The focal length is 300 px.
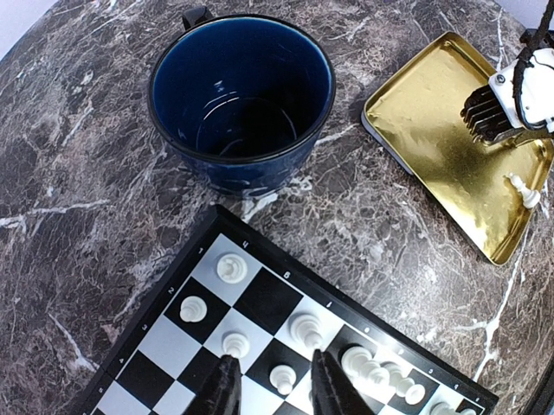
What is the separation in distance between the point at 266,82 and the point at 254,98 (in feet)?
0.07

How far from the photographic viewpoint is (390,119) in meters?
0.22

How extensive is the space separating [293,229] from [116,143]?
15.2cm

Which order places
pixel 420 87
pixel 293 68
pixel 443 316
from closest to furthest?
1. pixel 293 68
2. pixel 443 316
3. pixel 420 87

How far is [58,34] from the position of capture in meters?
0.23

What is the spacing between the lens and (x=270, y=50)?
15.5 centimetres

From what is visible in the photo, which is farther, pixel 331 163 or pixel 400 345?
pixel 331 163

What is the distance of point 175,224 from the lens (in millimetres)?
199

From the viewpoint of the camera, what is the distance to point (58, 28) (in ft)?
0.77

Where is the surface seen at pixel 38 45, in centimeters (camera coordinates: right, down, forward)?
(-26.4, -18.7, 23.1)

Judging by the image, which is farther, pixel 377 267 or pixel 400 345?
pixel 377 267

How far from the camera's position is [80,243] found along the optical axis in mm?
193

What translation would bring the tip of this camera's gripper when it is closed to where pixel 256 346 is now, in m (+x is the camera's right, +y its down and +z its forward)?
(-0.010, 0.030, 0.076)

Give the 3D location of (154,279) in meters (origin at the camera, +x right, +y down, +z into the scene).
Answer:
(-0.079, 0.049, 0.191)

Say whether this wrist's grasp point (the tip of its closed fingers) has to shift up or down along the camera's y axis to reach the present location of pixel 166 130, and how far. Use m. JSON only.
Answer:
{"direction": "up", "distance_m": 0.088}

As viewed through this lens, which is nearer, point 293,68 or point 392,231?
point 293,68

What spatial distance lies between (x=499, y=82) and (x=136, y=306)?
283 millimetres

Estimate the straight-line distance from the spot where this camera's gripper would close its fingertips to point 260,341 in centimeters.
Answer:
8.2

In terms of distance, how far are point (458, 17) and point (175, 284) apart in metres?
0.40

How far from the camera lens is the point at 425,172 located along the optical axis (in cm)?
20.9

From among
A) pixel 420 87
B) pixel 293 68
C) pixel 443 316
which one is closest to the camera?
pixel 293 68

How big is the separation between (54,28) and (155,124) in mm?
285

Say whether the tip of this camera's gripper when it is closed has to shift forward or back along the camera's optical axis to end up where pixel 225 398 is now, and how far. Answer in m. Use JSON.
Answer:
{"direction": "back", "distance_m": 0.024}

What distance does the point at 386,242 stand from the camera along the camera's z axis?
0.656ft

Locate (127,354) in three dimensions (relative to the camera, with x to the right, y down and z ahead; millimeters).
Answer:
(-94, 96, 165)

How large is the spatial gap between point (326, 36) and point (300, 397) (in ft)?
0.94

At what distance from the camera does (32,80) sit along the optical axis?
221 millimetres
